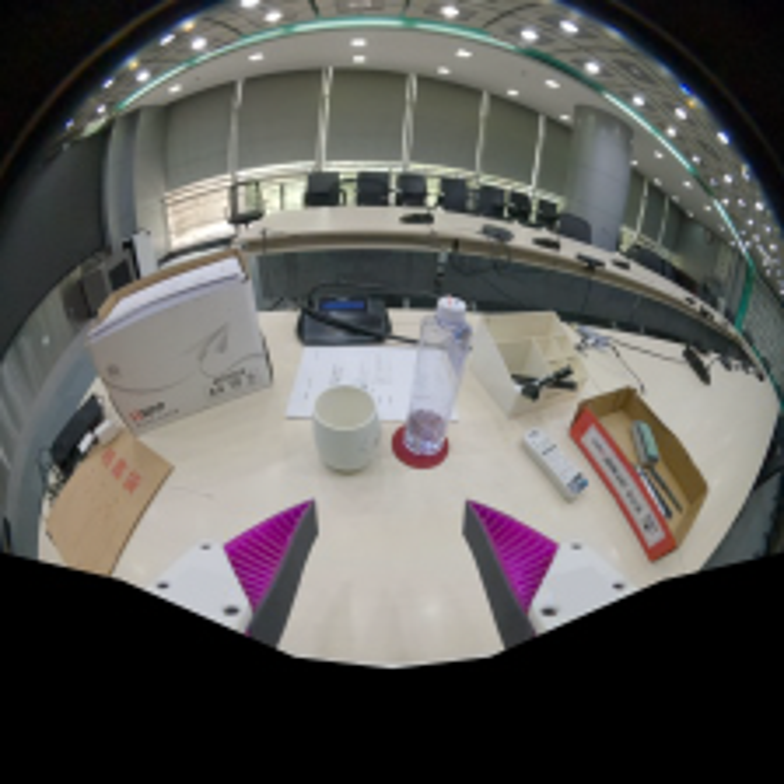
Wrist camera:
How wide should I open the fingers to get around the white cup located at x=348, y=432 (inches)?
approximately 3.3 inches
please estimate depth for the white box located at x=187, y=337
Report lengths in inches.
approximately 15.2 inches
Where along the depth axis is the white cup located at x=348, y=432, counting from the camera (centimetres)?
approximately 36.1 centimetres
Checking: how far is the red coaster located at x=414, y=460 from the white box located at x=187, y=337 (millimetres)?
approximately 400 millimetres
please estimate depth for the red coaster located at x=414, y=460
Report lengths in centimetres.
approximately 45.1 centimetres
